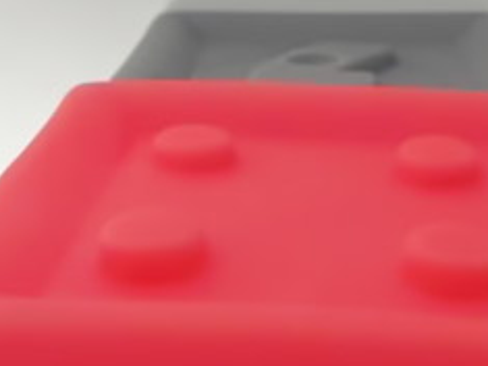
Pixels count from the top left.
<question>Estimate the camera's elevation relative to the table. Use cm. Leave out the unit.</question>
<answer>16.1</answer>
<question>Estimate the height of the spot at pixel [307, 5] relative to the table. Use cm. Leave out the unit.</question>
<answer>0.0</answer>
